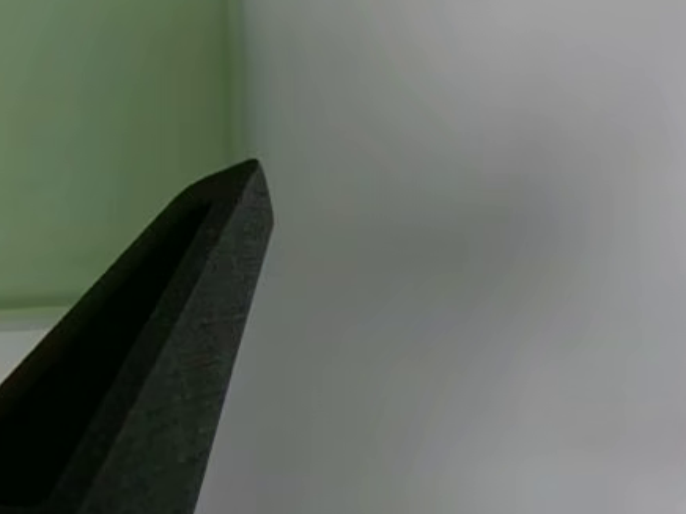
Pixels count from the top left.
Q1. How far is pixel (373, 475) from where the picture was taken, in mm?
A1. 314

Q2. Pixel (575, 271) is how far from pixel (373, 475), in mm?
A2. 87

Q3. how far between pixel (420, 448) and pixel (660, 41)
I need it in mm.
A3. 147

